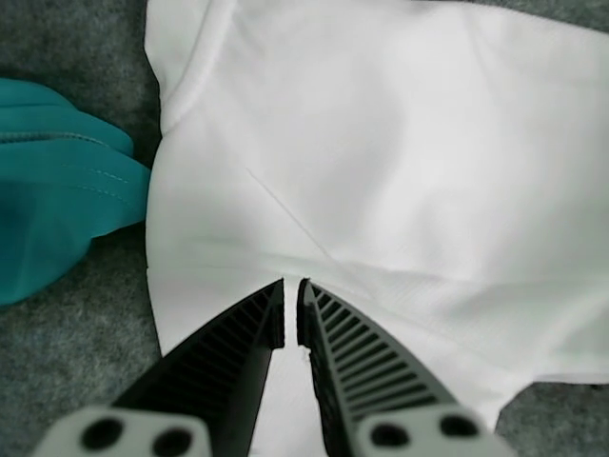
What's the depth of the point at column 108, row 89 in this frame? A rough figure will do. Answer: 7 in
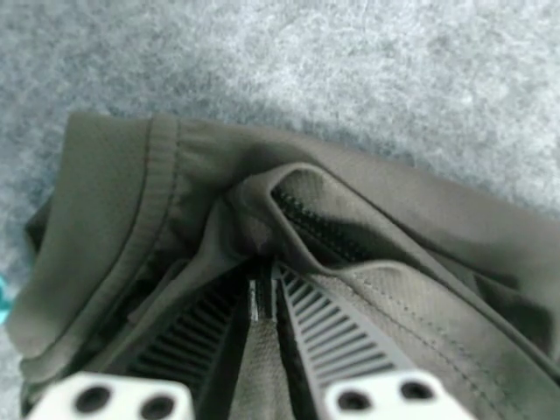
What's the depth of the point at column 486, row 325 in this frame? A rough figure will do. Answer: 4 in
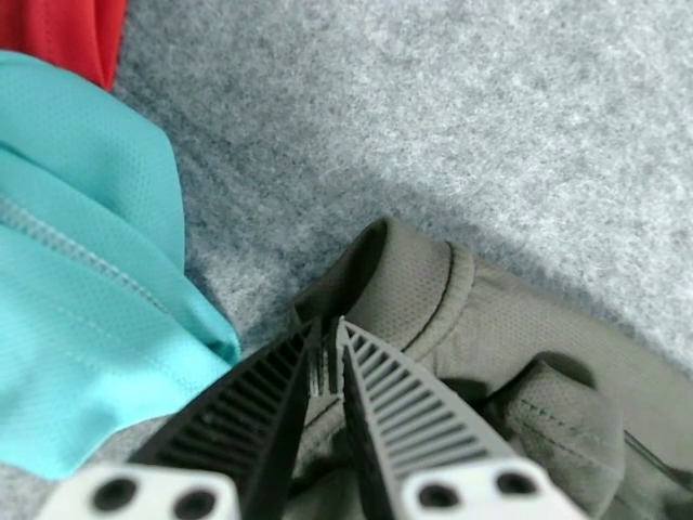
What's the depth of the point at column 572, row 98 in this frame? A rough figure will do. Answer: 6 in
